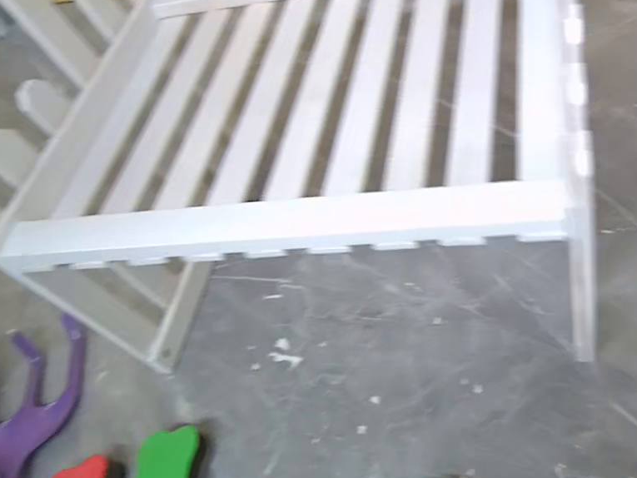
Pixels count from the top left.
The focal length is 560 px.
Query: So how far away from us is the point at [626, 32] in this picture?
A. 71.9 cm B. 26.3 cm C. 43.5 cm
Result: C. 43.5 cm
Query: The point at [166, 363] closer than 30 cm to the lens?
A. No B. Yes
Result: A. No
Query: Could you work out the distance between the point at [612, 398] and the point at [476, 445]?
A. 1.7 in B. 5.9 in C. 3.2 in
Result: C. 3.2 in
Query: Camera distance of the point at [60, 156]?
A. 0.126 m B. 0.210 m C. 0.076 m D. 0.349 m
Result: D. 0.349 m
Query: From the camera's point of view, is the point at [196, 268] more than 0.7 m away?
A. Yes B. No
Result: B. No
